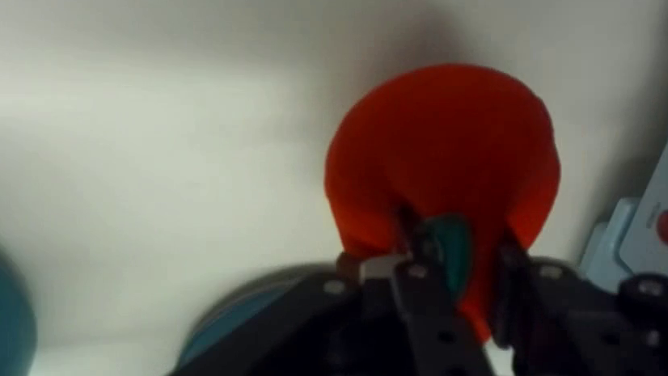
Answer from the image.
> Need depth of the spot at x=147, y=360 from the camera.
27.6 cm
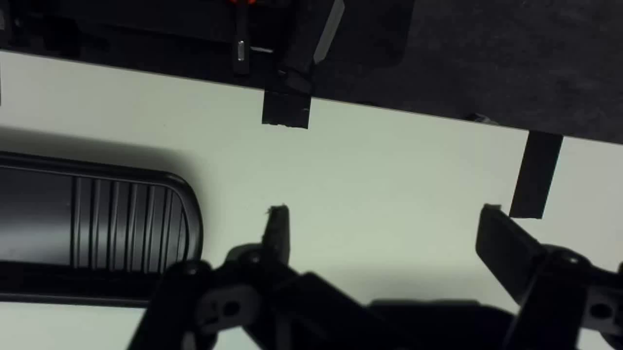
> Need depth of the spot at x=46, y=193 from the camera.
34.9 cm
